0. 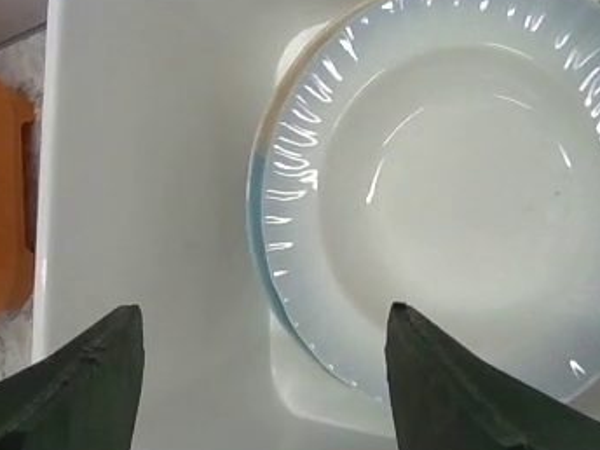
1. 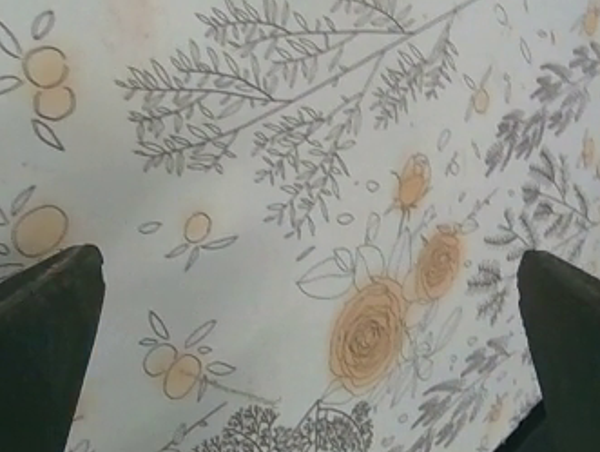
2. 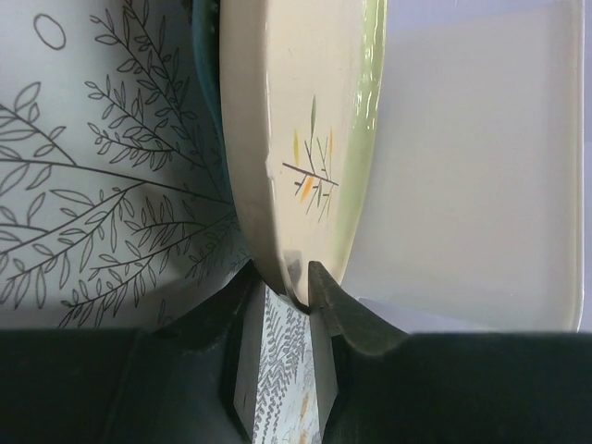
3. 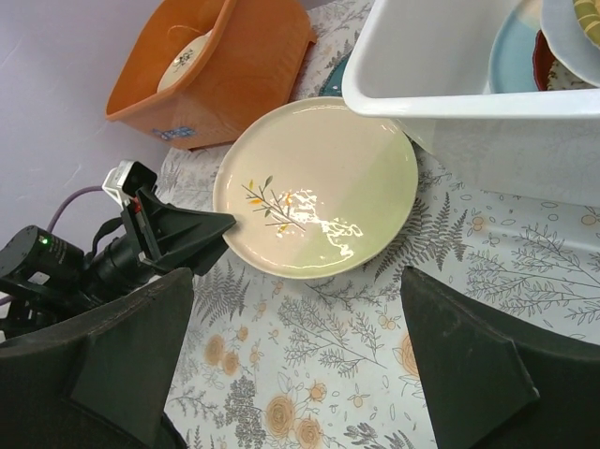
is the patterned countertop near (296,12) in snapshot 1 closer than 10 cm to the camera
no
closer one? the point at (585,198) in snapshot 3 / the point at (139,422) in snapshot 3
the point at (139,422) in snapshot 3
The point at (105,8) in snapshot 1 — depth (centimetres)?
16.0 cm
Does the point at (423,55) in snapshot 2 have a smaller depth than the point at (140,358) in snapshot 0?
no
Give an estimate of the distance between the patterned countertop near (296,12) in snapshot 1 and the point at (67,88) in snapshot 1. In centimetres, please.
7.0 cm
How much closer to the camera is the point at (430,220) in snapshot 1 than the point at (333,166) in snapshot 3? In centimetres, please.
11.7 cm
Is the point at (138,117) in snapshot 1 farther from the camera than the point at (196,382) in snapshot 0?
no
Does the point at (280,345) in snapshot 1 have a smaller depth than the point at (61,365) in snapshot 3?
no
